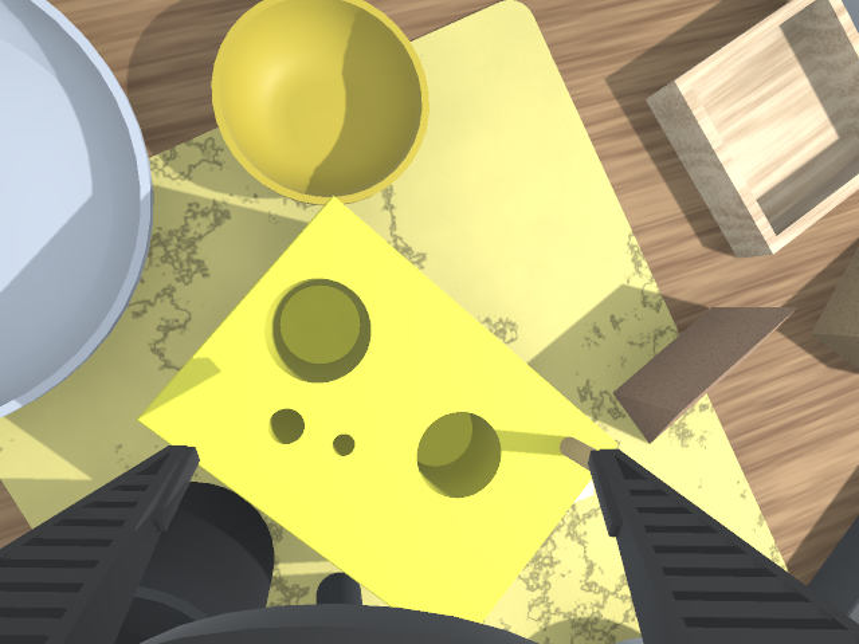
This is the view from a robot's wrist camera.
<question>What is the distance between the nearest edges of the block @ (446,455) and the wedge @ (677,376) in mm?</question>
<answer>Roughly 39 mm</answer>
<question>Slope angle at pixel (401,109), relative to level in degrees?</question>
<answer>Roughly 54°</answer>
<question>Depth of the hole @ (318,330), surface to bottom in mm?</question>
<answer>Roughly 59 mm</answer>
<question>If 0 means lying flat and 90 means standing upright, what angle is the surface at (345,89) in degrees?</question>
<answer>Roughly 0°</answer>
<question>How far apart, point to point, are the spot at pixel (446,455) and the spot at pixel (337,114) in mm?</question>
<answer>Roughly 152 mm</answer>
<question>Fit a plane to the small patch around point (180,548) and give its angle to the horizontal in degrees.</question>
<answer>Roughly 90°</answer>
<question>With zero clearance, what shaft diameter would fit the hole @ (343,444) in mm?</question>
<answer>Roughly 7 mm</answer>
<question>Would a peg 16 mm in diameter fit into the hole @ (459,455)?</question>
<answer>Yes</answer>
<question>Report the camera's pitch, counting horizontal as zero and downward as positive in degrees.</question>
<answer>Roughly 79°</answer>
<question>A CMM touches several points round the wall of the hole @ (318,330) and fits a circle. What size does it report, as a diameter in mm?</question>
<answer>Roughly 33 mm</answer>
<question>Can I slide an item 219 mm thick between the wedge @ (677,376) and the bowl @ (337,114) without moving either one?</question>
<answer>No</answer>
